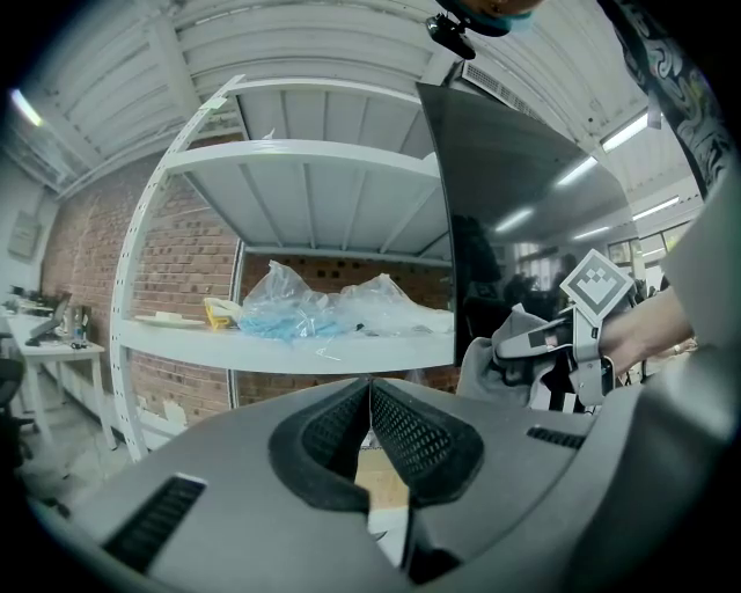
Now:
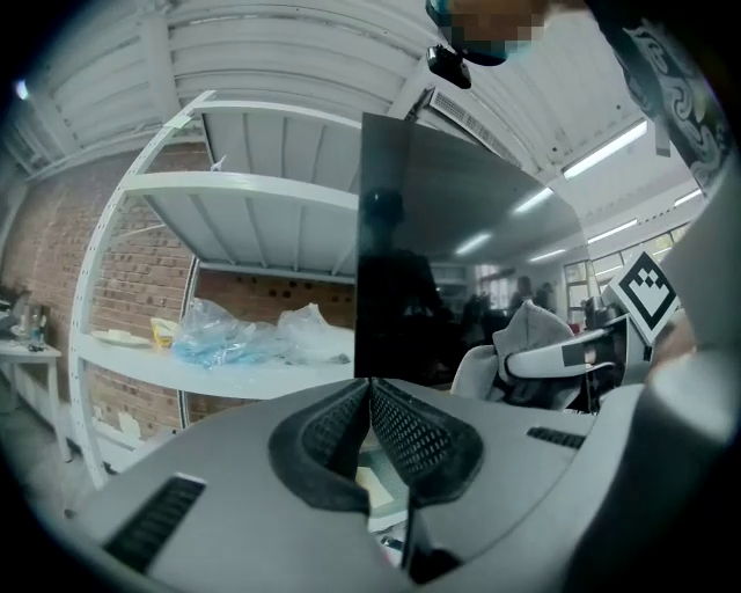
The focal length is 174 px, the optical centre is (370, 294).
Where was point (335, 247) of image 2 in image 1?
[390, 221]
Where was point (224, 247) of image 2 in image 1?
[272, 226]
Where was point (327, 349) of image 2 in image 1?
[402, 321]
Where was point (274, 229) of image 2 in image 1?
[330, 203]
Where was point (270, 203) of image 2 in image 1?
[331, 171]
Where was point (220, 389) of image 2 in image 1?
[300, 367]
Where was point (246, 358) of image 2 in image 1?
[329, 330]
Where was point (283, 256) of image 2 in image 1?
[333, 234]
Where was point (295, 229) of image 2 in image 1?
[352, 202]
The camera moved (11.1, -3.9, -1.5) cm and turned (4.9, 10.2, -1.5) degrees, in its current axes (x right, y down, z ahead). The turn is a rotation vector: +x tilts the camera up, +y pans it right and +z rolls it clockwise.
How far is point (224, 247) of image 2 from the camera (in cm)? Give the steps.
Same point in image 1: (272, 226)
Lens distortion: too large to triangulate
Depth by eye ≈ 62.3 cm
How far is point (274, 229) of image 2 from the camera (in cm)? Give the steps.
Same point in image 1: (330, 203)
Lens distortion: too large to triangulate
Depth by eye ≈ 54.9 cm
